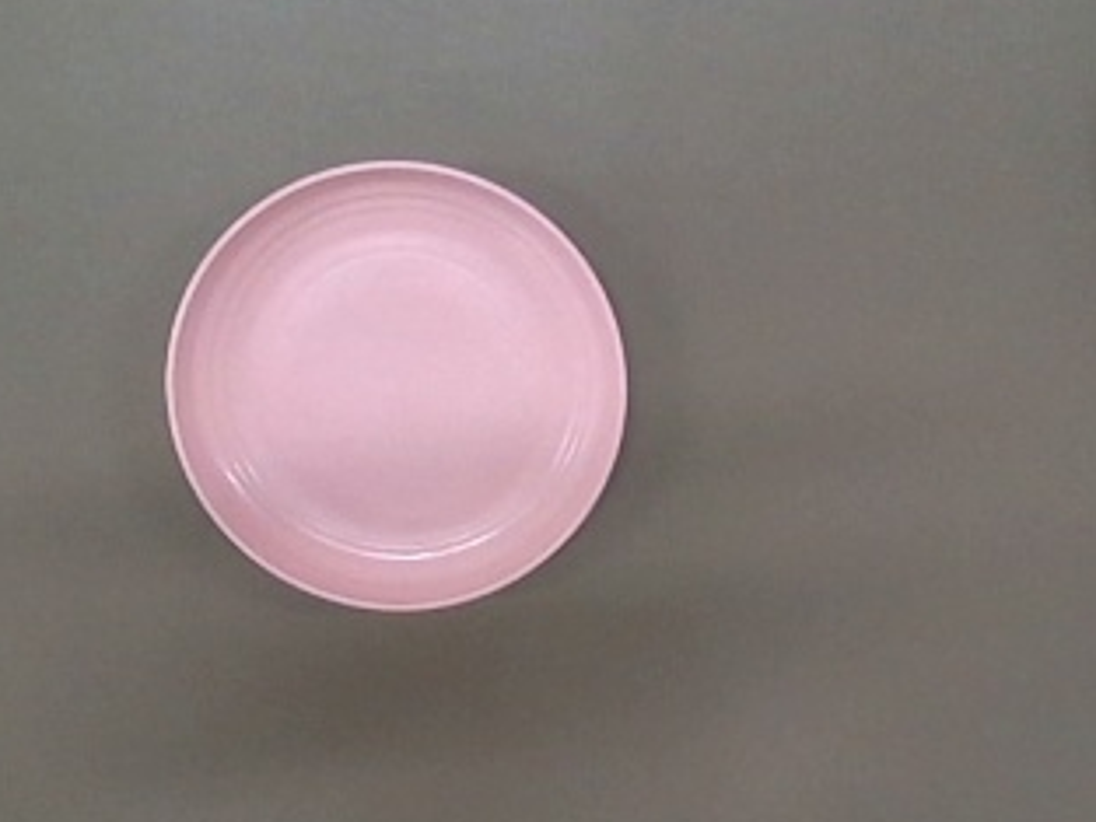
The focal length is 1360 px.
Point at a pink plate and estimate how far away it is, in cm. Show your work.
Location: (397, 369)
Endpoints: (169, 388), (625, 388)
Apparent size = 625 - 169 = 456 px
True size ≈ 19.7 cm
Distance = focal length × true size / apparent size = 1360 × 19.7 / 456 = 58.8 cm
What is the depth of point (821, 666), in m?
0.661
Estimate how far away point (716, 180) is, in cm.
59.9
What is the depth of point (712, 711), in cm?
66.3
